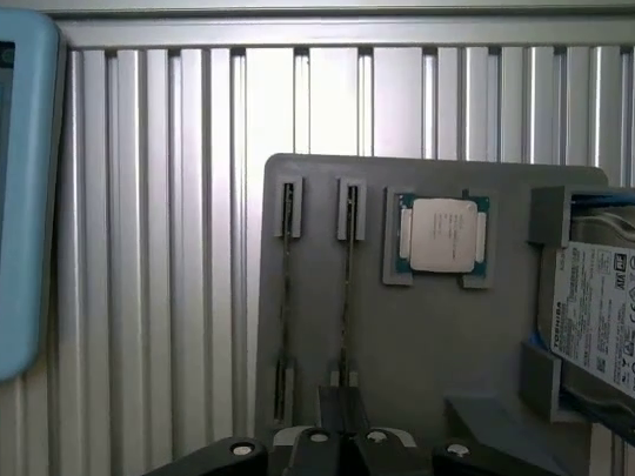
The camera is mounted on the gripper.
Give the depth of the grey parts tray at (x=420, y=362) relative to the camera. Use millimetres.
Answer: The range from the camera to the grey parts tray at (x=420, y=362) is 287 millimeters.
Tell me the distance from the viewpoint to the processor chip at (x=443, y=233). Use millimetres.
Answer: The z-distance from the camera to the processor chip at (x=443, y=233) is 269 millimeters.
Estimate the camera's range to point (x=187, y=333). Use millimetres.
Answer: Measured from the camera, point (x=187, y=333) is 292 millimeters away.
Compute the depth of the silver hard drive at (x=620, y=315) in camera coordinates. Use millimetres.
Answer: In this image, the depth of the silver hard drive at (x=620, y=315) is roughly 207 millimeters.
